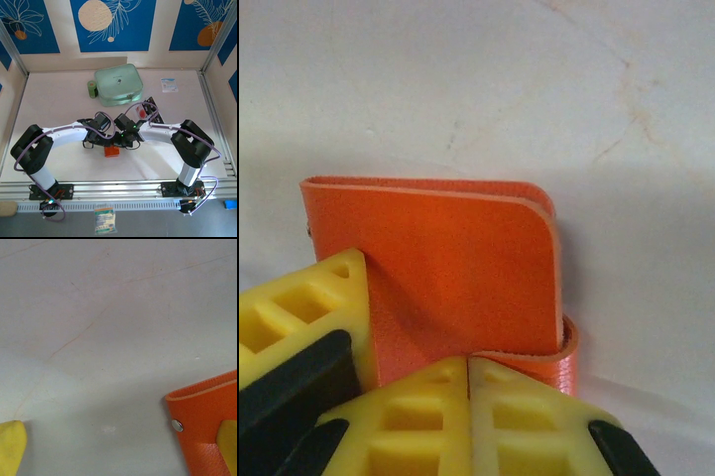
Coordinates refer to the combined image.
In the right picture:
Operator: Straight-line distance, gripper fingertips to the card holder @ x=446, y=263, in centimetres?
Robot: 2.9 cm.
